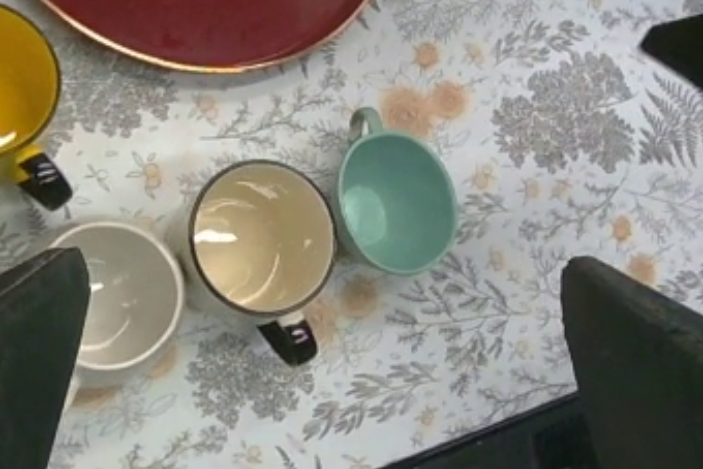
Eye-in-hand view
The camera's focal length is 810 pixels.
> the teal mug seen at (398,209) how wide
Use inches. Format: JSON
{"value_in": 3.2}
